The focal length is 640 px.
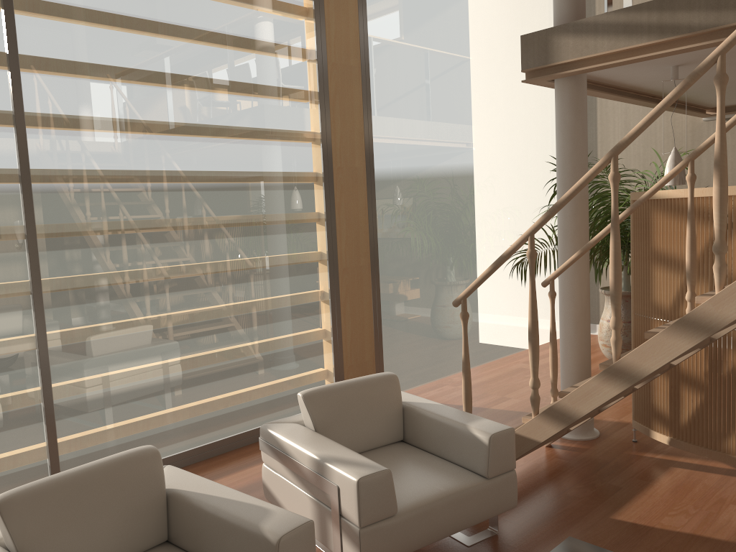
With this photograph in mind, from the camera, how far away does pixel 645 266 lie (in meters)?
3.96

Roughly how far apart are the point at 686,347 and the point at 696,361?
123 centimetres

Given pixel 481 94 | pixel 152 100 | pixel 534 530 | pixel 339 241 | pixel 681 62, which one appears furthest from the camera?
pixel 481 94

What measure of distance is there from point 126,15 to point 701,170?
5743 millimetres

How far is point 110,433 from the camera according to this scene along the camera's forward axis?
151 inches

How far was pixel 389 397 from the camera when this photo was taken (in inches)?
131

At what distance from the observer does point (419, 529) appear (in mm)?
2639

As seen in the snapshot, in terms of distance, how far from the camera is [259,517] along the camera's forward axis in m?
2.18

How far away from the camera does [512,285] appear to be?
685 cm

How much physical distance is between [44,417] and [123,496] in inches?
61.9

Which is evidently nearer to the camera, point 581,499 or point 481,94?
point 581,499

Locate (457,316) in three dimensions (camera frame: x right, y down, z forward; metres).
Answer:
(0.87, 0.39, 6.18)

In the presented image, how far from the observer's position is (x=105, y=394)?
3.79 m

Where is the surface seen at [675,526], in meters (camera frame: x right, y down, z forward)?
(1.50, 1.22, 3.11)

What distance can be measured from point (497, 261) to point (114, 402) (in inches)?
94.8

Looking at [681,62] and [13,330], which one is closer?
[13,330]

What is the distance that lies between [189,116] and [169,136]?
0.20m

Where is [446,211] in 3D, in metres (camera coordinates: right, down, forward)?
(0.74, -0.61, 6.01)

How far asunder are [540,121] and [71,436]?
566 cm

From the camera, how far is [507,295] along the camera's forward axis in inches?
267

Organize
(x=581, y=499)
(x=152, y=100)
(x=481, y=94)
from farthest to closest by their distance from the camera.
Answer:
(x=481, y=94) → (x=152, y=100) → (x=581, y=499)

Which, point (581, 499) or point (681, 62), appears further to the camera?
point (681, 62)

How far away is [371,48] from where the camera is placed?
5.24 metres
